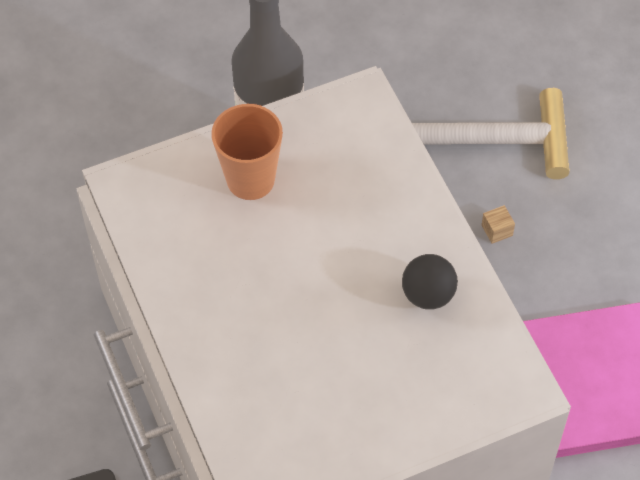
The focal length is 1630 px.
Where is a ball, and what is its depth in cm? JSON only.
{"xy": [429, 281], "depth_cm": 148.5}
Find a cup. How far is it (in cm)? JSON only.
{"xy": [248, 142], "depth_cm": 158.7}
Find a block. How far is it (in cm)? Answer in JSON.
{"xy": [498, 224], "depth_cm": 180.4}
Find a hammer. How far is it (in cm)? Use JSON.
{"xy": [512, 133], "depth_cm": 187.0}
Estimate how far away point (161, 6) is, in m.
2.00
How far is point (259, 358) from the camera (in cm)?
150.1
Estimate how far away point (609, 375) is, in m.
1.72
